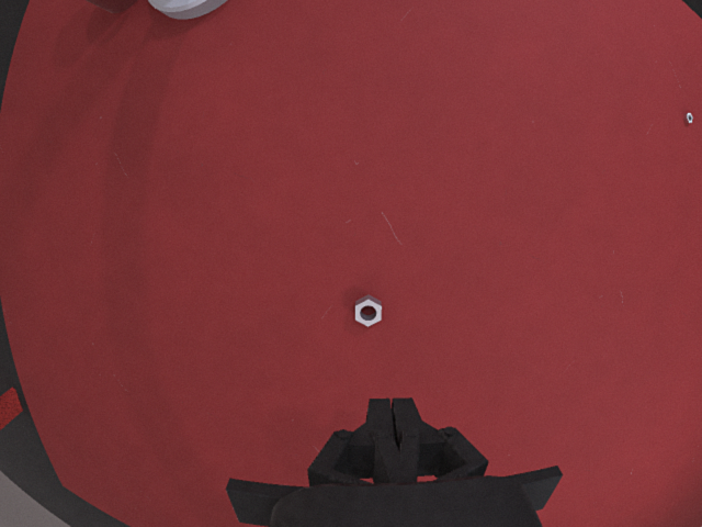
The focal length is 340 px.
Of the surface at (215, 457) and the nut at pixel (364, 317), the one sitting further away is the surface at (215, 457).
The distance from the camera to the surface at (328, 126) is 22.3 cm.
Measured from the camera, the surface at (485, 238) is 23.9 cm away.
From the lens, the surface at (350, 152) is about 22.7 cm away.
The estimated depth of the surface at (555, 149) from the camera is 21.6 cm.
